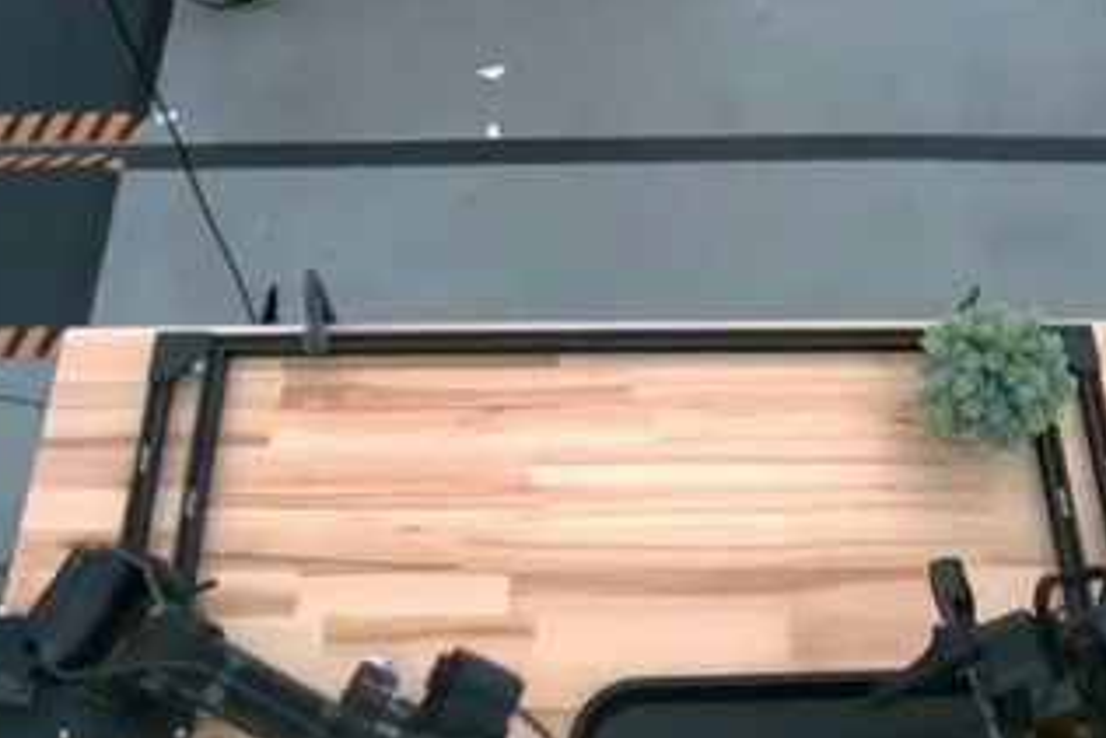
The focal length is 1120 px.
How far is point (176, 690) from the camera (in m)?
0.64
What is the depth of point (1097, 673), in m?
0.71
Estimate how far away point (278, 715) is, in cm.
65.3
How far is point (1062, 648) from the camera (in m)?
0.72
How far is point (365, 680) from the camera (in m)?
0.83
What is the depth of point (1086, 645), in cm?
71.4
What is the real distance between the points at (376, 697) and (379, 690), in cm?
0.6
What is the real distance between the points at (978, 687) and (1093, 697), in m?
0.07
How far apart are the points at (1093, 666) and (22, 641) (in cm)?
66.0
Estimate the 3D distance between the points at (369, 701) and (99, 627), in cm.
21.5
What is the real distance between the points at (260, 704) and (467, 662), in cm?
19.1
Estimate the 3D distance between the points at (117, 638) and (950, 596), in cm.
53.4
